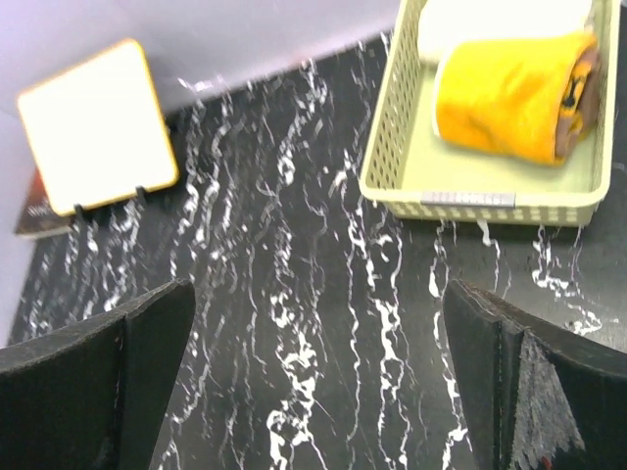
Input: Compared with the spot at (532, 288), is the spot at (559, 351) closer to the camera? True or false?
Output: true
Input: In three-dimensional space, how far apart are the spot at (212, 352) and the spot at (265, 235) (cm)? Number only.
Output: 16.1
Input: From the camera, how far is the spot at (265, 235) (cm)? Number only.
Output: 56.1
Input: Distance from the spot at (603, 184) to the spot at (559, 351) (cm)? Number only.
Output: 28.8
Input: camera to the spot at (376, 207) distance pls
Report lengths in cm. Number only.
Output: 49.2
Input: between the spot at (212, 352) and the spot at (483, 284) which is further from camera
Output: spot at (212, 352)
